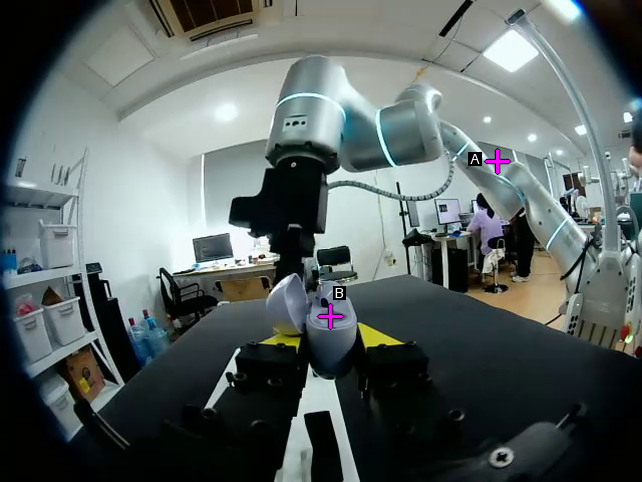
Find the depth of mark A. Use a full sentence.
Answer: The image puts mark A at a depth of 314 cm.
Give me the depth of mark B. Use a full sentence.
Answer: Mark B has a depth from the camera of 10 cm.
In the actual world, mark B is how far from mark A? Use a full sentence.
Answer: Measured point to point, mark B and mark A are 494 cm apart.
